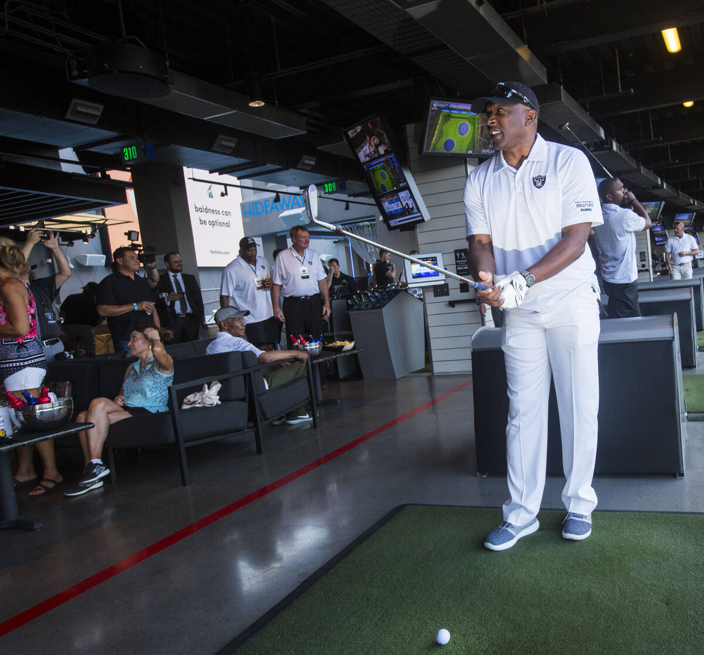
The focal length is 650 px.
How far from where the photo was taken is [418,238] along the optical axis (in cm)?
820

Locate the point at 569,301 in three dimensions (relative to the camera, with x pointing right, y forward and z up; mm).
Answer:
(900, 2678, 107)

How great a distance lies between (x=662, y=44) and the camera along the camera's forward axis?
30.2ft

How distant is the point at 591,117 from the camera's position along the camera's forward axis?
10.3 meters

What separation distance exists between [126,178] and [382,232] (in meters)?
10.5

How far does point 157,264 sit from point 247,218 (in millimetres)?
13597

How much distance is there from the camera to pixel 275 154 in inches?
395

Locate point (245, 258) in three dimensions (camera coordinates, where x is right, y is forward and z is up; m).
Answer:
(-1.14, 6.93, 0.74)

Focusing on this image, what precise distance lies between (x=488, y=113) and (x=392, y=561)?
1.95m

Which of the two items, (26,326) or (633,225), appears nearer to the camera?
(26,326)

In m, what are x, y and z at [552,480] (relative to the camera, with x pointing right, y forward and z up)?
(1.12, 3.60, -0.85)

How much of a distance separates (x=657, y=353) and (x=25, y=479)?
4332 mm

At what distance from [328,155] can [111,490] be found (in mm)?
8573

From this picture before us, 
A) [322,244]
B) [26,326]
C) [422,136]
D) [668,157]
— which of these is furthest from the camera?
[322,244]

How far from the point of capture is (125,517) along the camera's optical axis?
12.4ft

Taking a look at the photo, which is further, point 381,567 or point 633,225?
point 633,225

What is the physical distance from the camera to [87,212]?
15.3m

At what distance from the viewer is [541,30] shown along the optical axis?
677 cm

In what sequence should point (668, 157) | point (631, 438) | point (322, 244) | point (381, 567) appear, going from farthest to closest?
point (322, 244)
point (668, 157)
point (631, 438)
point (381, 567)

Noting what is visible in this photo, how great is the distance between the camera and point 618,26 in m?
6.37

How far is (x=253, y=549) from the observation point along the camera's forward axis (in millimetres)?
3109

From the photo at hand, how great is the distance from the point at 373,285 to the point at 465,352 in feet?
12.3

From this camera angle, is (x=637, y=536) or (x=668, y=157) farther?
(x=668, y=157)
